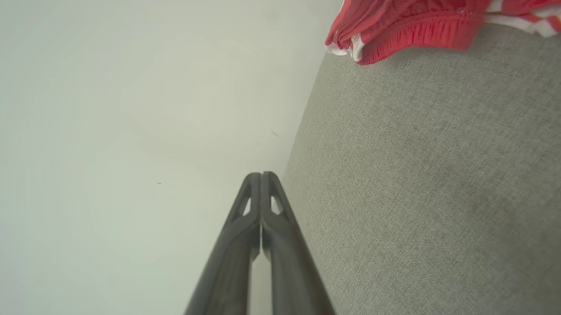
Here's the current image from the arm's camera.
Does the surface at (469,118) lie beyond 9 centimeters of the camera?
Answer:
yes
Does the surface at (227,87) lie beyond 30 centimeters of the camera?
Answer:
yes
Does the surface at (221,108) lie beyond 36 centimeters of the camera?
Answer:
yes
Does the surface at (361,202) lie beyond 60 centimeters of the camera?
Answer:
no
